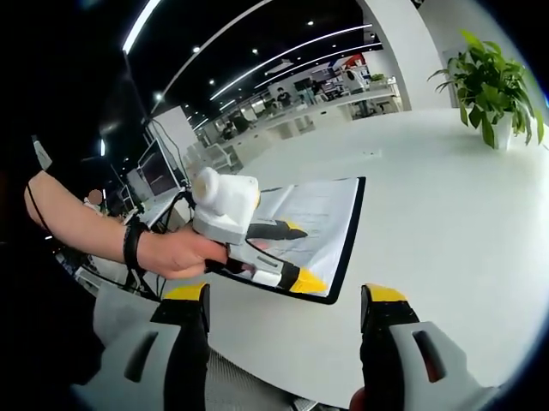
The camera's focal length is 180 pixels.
Seen from the camera, pixel (423, 112) lies at a depth of 0.64 m.
The depth of pixel (270, 128) is 2.76 m.
Looking at pixel (276, 183) and pixel (205, 267), what sits nearer the lens is pixel (205, 267).
The distance separating pixel (205, 267) and pixel (383, 122) is roughly 0.92 m.
In camera coordinates, pixel (314, 268) has a depth of 0.25 m.
The direct distance between pixel (314, 268) and pixel (423, 112) works out to 1.02 m.
Of pixel (383, 122) and pixel (190, 296), the one farther from the camera is pixel (383, 122).
